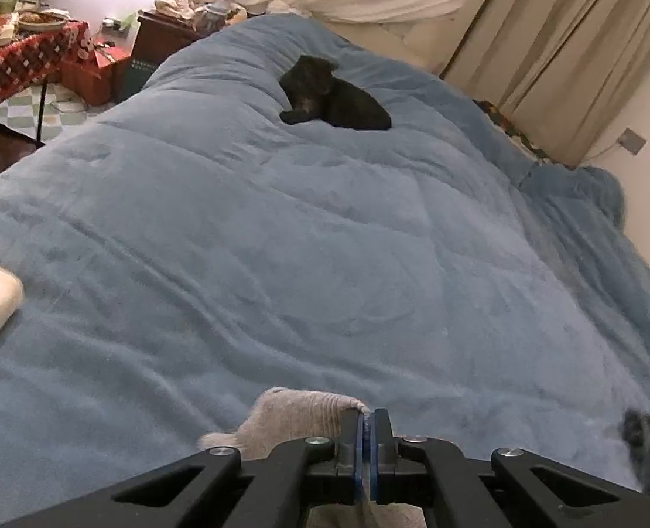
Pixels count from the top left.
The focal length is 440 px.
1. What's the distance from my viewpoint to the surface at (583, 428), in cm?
46.0 cm
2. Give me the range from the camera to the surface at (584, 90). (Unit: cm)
162.1 cm
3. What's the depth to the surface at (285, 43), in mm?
1325 mm
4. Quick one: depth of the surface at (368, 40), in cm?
166.7 cm
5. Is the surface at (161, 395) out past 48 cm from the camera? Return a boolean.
false
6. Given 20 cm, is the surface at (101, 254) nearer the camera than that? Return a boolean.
false
